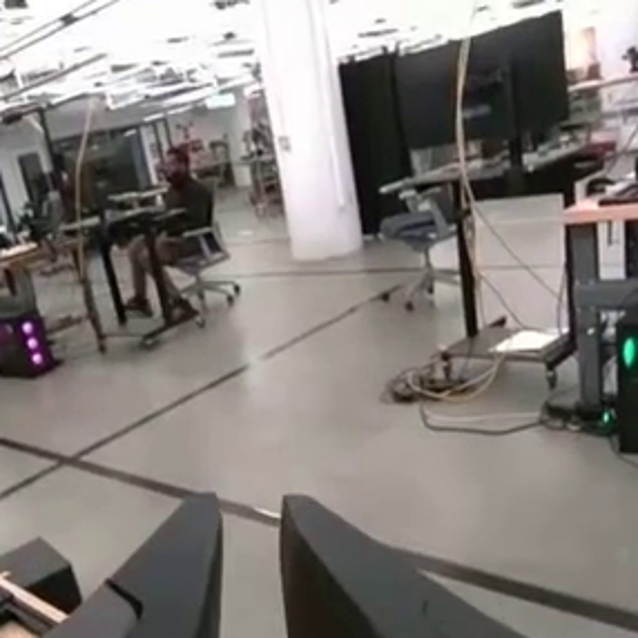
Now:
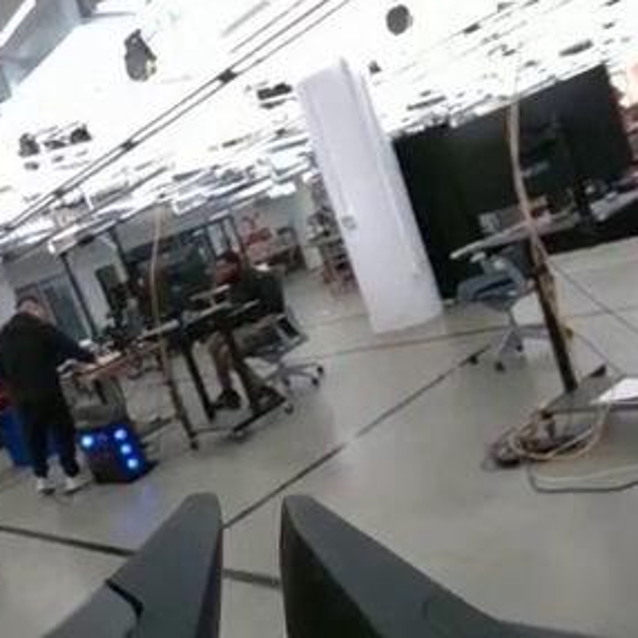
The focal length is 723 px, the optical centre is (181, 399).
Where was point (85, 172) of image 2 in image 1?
[18, 44]
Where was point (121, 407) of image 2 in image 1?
[31, 301]
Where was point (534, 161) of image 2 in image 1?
[477, 103]
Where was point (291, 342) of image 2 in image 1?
[212, 257]
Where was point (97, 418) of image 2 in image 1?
[4, 309]
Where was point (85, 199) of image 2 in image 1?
[15, 76]
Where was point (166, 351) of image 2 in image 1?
[83, 249]
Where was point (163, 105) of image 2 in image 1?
out of view
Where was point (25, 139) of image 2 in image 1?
out of view
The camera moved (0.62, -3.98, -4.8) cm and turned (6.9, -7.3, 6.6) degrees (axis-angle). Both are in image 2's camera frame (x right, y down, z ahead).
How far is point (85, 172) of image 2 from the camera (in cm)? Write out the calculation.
Same point in image 1: (18, 44)
Lens distortion: small
Corrected for the turn = (18, 44) rotated by (-6.9, 7.3, -6.6) degrees = (86, 167)
Parallax in y = 167 − 172 = -5 px, too small to triangulate
Depth by eye ≈ 565.8 cm
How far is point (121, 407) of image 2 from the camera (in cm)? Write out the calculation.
Same point in image 1: (31, 301)
Lens distortion: small
Corrected for the turn = (31, 301) rotated by (-6.9, 7.3, -6.6) degrees = (121, 402)
Parallax in y = 402 − 407 = -5 px, too small to triangulate
Depth by eye ≈ 579.3 cm
